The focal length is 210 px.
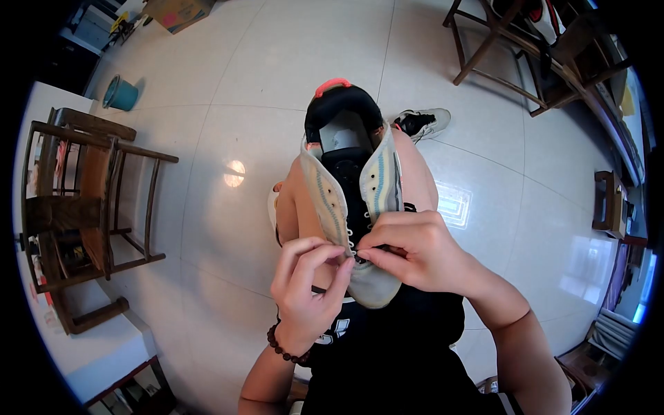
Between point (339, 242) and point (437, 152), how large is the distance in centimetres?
70.0

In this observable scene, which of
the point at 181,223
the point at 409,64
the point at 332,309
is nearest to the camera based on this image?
the point at 332,309

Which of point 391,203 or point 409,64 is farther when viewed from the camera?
point 409,64

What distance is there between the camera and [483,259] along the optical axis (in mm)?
760

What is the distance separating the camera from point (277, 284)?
208 mm

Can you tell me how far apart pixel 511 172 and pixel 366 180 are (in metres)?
0.948

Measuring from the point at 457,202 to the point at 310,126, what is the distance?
2.488 feet

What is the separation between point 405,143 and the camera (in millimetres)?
307

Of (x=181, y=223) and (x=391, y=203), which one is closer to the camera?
(x=391, y=203)

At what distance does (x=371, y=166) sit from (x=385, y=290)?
0.171m

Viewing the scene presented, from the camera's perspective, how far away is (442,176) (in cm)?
75.7

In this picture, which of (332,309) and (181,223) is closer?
(332,309)

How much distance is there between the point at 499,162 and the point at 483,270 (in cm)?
79.5

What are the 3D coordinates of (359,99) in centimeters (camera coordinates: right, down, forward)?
(2.1, -9.9, 18.6)

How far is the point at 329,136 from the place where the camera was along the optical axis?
0.262 metres

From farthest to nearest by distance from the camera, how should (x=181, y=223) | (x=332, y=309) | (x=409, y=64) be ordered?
(x=181, y=223)
(x=409, y=64)
(x=332, y=309)

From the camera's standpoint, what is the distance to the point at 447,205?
2.499 ft

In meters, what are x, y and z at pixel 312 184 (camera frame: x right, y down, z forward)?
(-0.024, -0.019, 0.212)

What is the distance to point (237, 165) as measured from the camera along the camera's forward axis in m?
0.818

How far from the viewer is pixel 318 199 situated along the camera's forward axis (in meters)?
0.218

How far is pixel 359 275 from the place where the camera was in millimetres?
260

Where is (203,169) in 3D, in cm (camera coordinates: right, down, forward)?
(-61.9, -15.4, 83.7)

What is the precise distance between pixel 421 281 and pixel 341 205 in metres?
0.115
